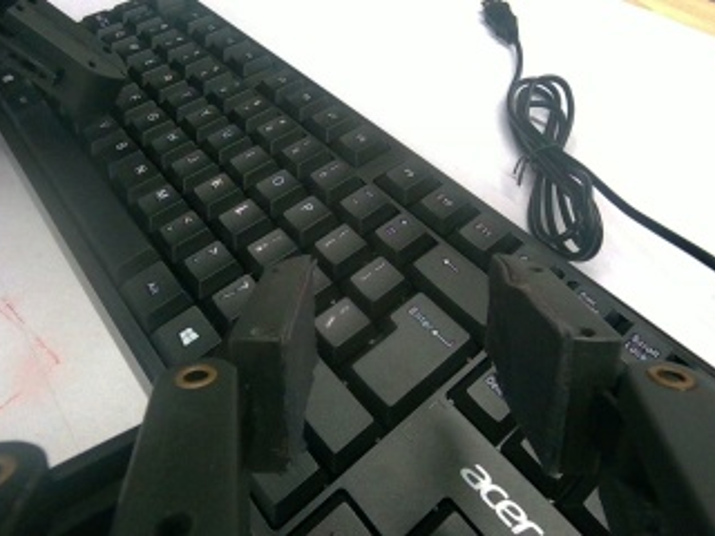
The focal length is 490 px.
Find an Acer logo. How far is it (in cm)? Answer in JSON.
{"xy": [472, 474], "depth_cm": 12.5}
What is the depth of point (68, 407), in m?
0.15
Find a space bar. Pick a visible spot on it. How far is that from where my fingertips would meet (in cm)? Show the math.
Where the fingertips would meet: pixel (397, 295), depth ≈ 11.2 cm
Space bar: pixel (121, 246), depth ≈ 17.0 cm
Forward = object depth − fingertip depth = 17.0 − 11.2 = 5.8 cm
Right of the fingertips ≈ -9.2 cm
Down from the fingertips ≈ -1.4 cm
Total distance = √(forward² + right² + down²) = √(5.8² + (-9.2)² + (-1.4)²) = 11.0 cm
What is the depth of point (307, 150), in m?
0.19
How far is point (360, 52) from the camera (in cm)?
28.1
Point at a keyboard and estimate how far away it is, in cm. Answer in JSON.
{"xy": [229, 173], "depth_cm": 19.4}
